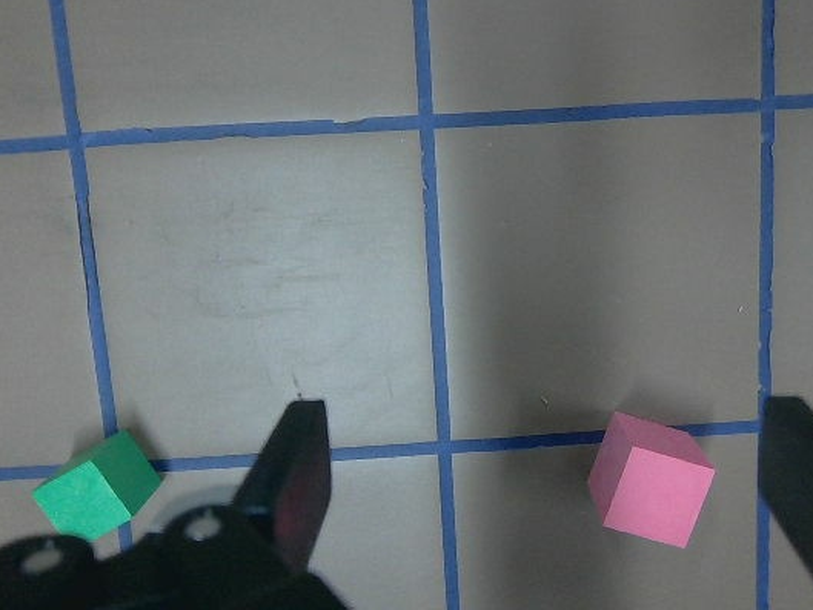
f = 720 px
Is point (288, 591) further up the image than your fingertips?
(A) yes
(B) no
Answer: (B) no
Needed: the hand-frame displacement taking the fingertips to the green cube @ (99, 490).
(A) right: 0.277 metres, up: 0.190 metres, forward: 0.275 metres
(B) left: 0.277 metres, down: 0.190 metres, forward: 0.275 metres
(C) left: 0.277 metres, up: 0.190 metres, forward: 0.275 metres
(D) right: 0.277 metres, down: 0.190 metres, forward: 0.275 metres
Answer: (B) left: 0.277 metres, down: 0.190 metres, forward: 0.275 metres
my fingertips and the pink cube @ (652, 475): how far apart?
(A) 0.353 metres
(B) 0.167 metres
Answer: (A) 0.353 metres
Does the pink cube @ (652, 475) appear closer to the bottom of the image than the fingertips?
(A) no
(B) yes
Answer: (B) yes
